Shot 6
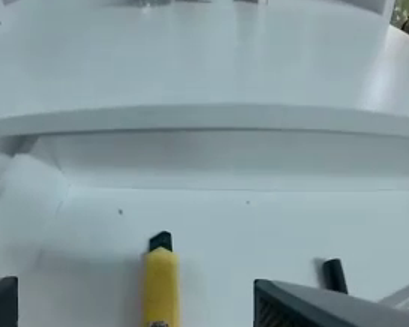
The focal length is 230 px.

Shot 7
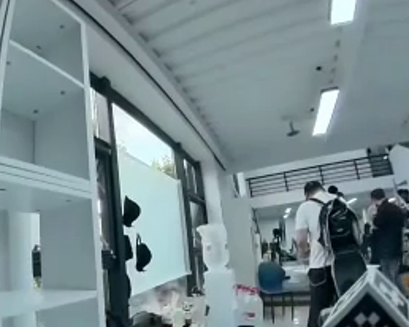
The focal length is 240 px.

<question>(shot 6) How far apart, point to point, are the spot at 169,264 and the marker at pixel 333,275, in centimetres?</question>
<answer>About 13.7 cm.</answer>
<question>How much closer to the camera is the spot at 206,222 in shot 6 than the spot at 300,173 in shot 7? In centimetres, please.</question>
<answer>464.1 cm.</answer>
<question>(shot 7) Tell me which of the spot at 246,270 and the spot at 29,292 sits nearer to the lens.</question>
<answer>The spot at 29,292.</answer>
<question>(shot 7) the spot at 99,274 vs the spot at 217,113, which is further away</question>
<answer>The spot at 217,113.</answer>
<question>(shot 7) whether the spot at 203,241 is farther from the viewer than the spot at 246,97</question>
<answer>Nope.</answer>
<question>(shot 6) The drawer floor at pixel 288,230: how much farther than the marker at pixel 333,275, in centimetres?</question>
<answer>About 3.9 cm.</answer>
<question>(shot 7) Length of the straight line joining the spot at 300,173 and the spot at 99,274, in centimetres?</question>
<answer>About 482.3 cm.</answer>
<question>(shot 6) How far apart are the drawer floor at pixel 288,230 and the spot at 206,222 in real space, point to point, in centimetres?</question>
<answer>About 7.9 cm.</answer>
